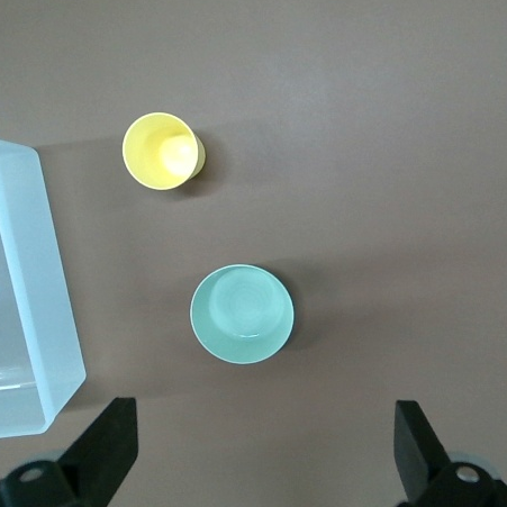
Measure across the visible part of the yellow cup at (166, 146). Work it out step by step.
Real span ~ 8.2 cm
Opposite edges: (135, 178), (187, 126)
Span in the image = sqrt((187 - 135)**2 + (178 - 126)**2) = 74 px
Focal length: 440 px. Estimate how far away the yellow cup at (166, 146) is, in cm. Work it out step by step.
Distance = focal length * real span / span in the image = 440 * 8.2 / 74 = 48.8 cm
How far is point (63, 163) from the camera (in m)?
0.526
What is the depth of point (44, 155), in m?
0.524
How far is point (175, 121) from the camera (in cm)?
46.3
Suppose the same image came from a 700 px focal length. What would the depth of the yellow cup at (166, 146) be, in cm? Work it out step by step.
Distance = focal length * real span / span in the image = 700 * 8.2 / 74 = 77.6 cm
